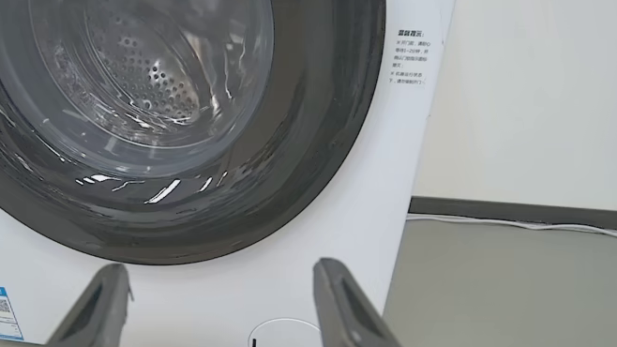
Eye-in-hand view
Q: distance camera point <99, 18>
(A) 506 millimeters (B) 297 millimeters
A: A
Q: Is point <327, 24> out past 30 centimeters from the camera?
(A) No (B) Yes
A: B
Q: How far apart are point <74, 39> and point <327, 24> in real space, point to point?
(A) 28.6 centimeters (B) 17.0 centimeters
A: A
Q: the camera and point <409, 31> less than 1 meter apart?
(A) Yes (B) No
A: A
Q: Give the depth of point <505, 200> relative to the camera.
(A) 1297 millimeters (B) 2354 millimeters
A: A
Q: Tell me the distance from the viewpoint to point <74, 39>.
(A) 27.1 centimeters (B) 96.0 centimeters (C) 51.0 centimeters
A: C
